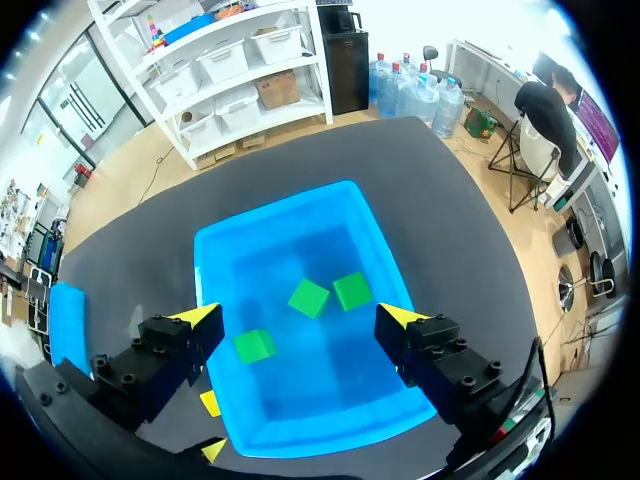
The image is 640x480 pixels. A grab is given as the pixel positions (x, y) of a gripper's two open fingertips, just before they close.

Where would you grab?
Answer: [[291, 289], [335, 313]]

